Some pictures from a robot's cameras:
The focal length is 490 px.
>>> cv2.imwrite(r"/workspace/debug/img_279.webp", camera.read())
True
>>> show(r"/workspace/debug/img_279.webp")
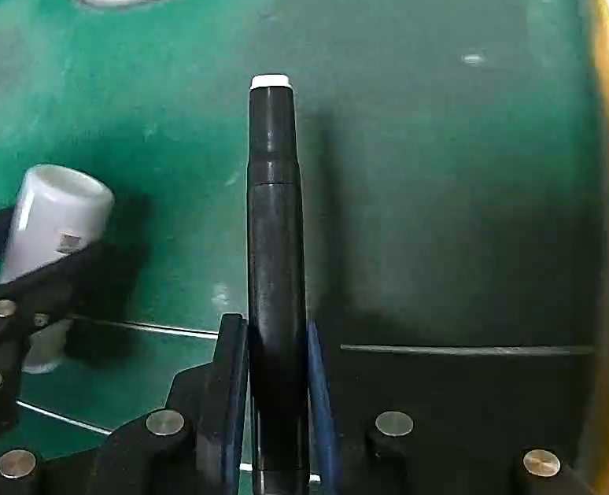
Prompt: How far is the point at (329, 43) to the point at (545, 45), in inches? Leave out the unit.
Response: 3.5

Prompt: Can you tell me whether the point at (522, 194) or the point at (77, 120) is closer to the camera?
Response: point at (522, 194)

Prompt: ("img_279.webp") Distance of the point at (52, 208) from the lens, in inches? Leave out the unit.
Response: 5.8

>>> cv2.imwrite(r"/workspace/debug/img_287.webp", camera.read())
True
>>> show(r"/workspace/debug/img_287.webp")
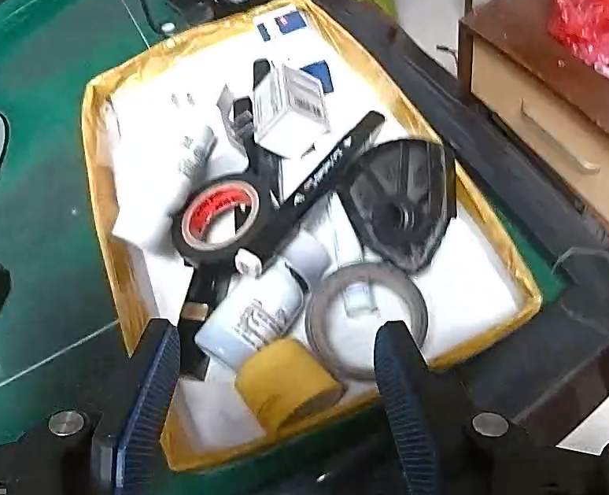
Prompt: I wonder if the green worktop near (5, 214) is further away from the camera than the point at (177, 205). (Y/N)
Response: Y.

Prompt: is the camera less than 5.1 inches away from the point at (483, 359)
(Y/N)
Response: N.

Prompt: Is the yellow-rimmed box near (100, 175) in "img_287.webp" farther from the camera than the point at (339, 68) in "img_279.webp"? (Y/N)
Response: Y.

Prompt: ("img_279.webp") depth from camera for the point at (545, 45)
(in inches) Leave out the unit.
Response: 6.3

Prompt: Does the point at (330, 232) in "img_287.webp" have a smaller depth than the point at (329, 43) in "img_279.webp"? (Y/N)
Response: N.

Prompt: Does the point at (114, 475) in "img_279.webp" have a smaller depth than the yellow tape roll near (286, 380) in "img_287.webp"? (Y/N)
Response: Y.

